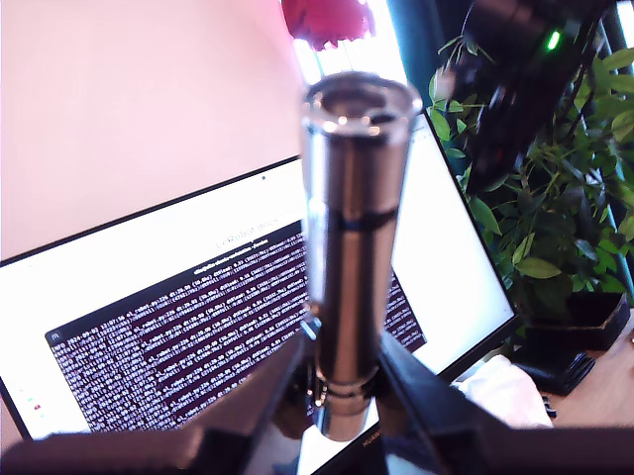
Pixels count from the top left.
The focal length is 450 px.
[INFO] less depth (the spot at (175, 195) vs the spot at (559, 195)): The spot at (175, 195).
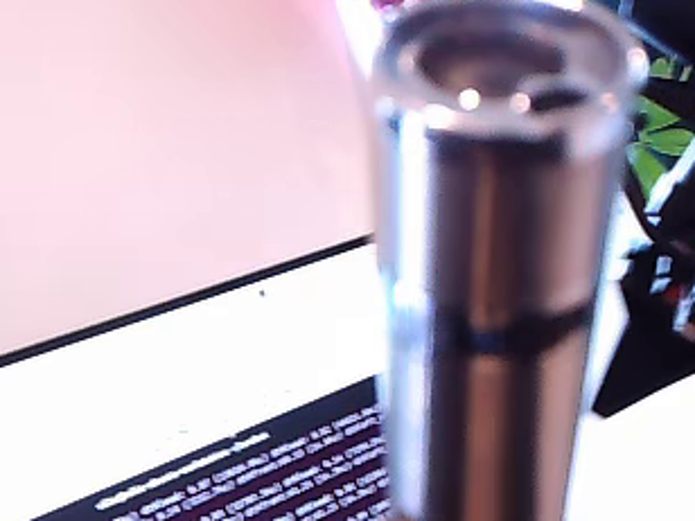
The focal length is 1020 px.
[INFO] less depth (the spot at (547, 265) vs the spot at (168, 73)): The spot at (547, 265).
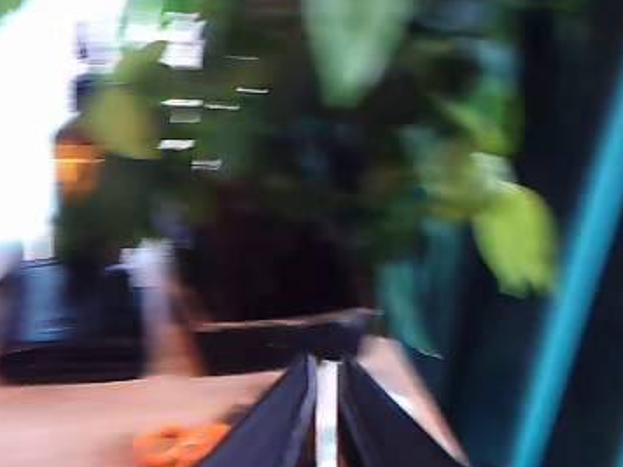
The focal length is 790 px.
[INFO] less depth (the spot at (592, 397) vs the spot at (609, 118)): The spot at (609, 118).
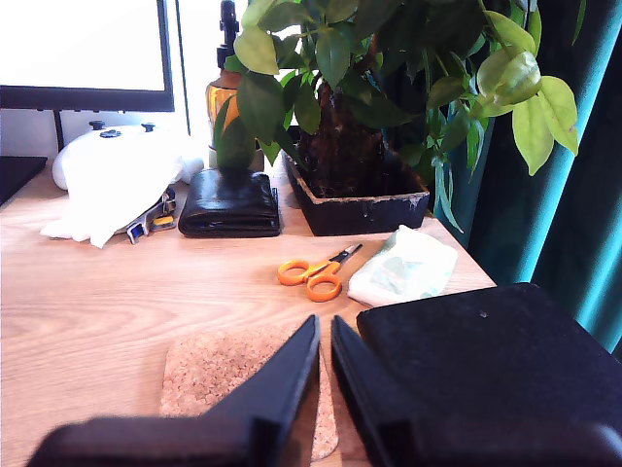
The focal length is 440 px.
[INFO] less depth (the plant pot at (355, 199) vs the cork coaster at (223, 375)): The cork coaster.
